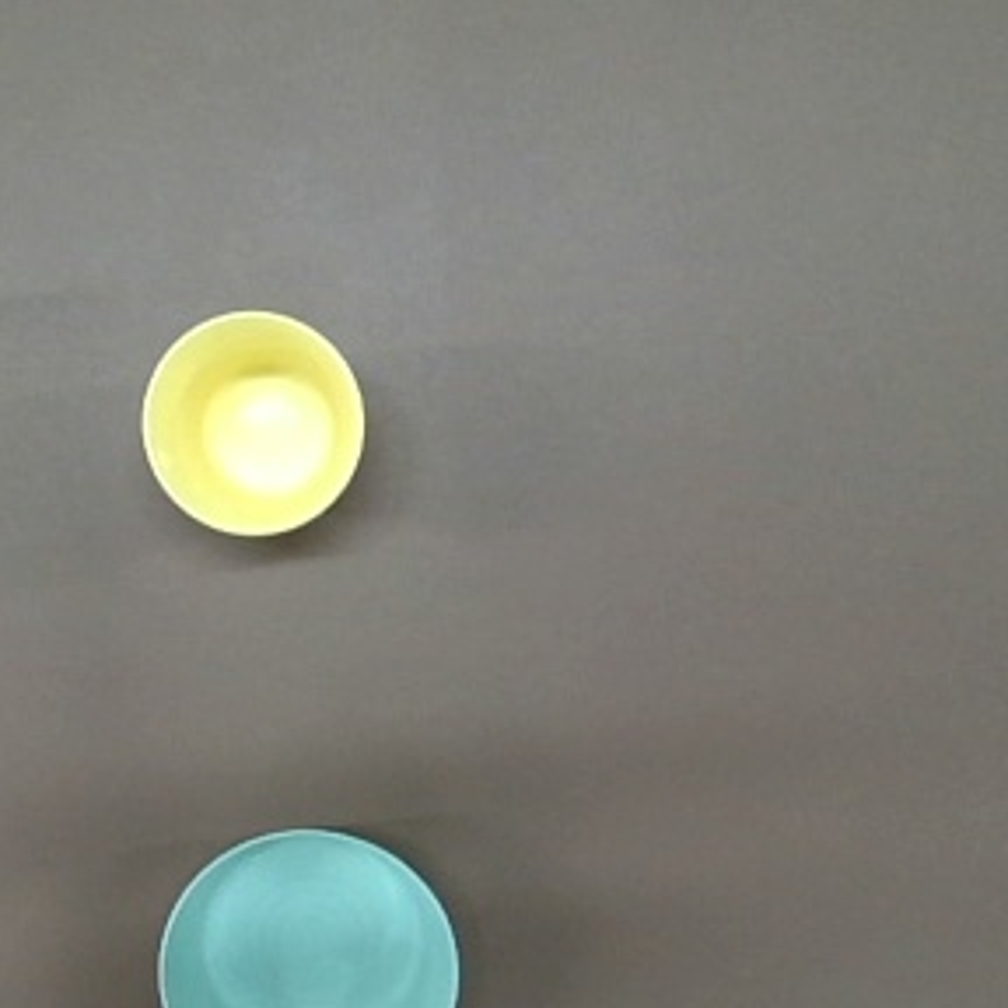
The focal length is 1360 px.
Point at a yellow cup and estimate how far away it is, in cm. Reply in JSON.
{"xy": [253, 418], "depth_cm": 54.6}
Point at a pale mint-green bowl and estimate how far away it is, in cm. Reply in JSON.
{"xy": [309, 967], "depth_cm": 58.5}
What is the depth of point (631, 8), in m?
0.524
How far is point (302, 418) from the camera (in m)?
0.545
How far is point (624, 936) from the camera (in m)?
0.580
